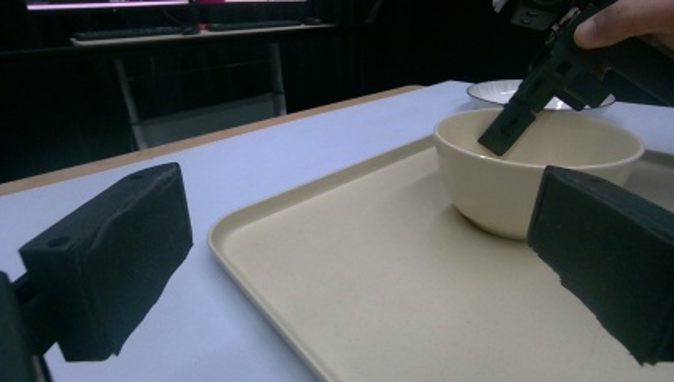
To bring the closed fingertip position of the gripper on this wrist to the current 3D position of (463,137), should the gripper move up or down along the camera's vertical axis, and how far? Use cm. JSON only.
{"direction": "up", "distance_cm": 3.9}

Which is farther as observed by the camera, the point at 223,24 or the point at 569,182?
the point at 223,24

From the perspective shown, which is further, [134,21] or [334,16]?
[334,16]

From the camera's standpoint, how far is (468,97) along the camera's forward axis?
610 mm

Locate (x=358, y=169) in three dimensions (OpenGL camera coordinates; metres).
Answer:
(0.020, 0.021, -0.327)

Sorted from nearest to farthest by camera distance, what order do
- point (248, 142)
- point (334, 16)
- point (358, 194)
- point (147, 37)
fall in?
point (358, 194) → point (248, 142) → point (147, 37) → point (334, 16)

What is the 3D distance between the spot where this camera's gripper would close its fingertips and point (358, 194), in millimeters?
192

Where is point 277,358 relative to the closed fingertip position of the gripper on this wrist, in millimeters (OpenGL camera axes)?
(-33, -84, -54)

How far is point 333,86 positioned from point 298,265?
179.8 cm

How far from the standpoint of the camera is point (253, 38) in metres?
1.249

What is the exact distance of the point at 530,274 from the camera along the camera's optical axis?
20.6 centimetres

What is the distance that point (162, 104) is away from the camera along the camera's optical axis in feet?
5.542

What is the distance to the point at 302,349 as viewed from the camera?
0.153 metres

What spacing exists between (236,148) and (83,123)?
4.939ft

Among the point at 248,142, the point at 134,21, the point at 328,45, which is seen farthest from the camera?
the point at 328,45

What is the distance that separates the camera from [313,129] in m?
0.469

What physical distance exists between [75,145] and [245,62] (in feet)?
2.874

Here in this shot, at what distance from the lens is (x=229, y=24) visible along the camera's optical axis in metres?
1.482

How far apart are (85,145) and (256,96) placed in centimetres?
84.2

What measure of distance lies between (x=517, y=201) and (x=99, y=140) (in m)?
1.828

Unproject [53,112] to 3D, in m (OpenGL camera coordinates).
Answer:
(-1.192, 0.332, -1.436)

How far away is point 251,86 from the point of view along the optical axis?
1.871 metres

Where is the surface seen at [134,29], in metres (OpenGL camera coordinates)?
(-0.818, 0.652, -1.379)

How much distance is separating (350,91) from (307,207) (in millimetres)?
1760

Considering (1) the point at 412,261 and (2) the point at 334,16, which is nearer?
(1) the point at 412,261

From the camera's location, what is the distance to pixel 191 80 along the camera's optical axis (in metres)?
1.730

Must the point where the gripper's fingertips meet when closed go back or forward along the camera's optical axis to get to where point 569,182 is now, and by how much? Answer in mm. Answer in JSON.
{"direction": "back", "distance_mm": 31}
